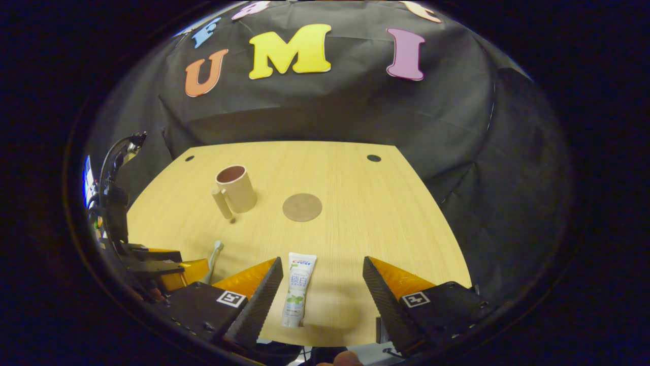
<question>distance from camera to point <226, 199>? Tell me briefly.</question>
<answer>Point <226, 199> appears at a camera distance of 323 millimetres.</answer>
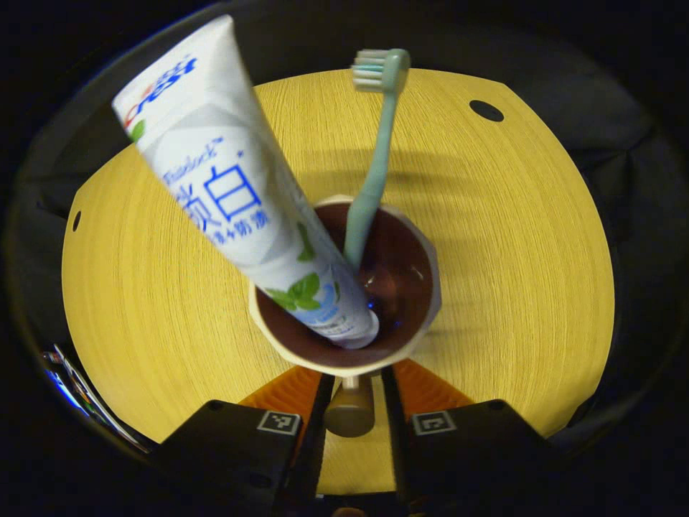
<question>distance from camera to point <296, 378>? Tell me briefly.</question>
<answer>Point <296, 378> appears at a camera distance of 103 millimetres.</answer>
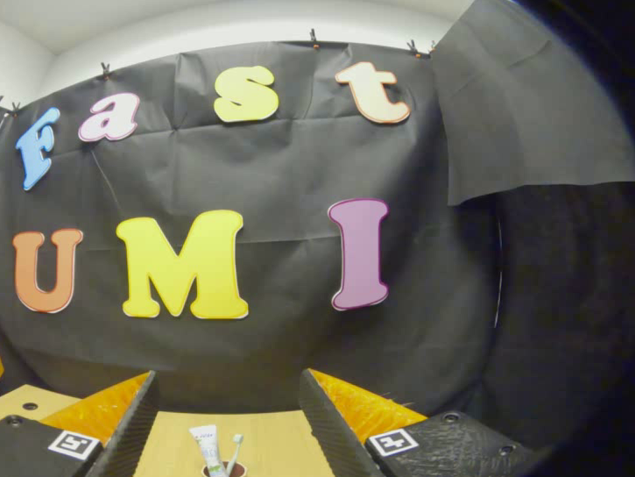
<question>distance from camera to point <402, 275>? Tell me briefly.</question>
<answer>Point <402, 275> appears at a camera distance of 824 millimetres.</answer>
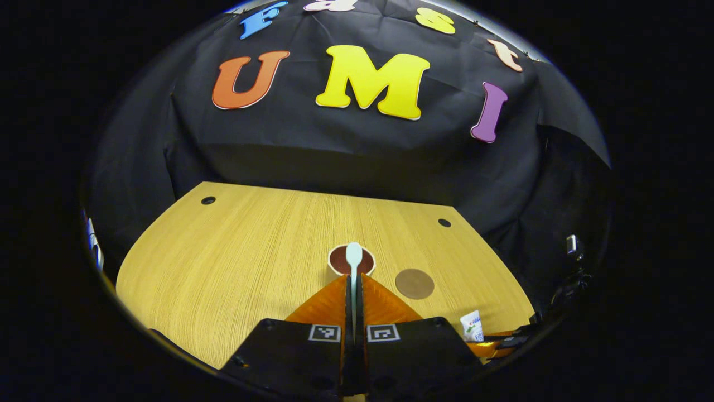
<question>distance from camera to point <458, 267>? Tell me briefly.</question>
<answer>Point <458, 267> appears at a camera distance of 362 millimetres.</answer>
